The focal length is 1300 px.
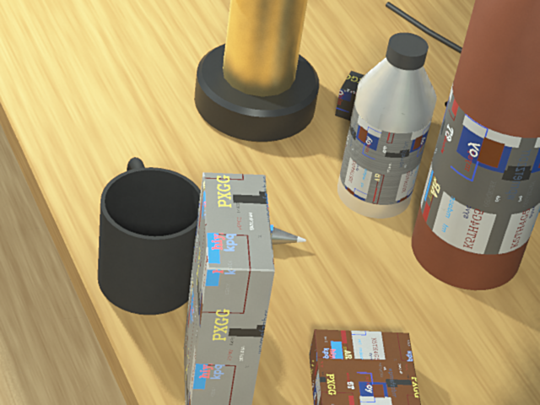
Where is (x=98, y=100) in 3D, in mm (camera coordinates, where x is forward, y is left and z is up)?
(1117, 147, 87)

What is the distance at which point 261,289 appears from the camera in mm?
769

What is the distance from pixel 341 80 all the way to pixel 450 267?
255mm

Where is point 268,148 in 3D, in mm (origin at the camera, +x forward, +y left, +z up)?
(1098, 1, 45)

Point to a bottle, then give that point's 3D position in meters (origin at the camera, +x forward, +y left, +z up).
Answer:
(388, 131), at (0.989, -0.090, 0.054)

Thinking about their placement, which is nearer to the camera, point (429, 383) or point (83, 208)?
point (429, 383)

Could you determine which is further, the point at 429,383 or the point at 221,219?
the point at 429,383

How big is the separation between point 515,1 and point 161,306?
1.080 feet

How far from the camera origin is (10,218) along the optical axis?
185.4 centimetres

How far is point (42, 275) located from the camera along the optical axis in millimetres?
1783

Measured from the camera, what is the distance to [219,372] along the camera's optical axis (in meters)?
0.819

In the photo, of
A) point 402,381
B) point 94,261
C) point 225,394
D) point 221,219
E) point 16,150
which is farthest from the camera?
point 16,150

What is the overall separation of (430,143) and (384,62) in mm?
164

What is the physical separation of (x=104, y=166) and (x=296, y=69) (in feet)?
0.627

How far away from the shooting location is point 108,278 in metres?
0.938

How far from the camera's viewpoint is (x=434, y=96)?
0.996 m

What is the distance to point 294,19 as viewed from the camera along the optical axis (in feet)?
3.442

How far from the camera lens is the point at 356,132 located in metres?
1.011
